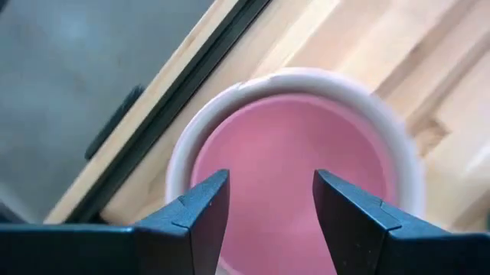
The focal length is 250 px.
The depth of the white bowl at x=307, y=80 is 17.2 centimetres.
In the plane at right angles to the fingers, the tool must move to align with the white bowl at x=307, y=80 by 3.2 centimetres right and 3.6 centimetres up.
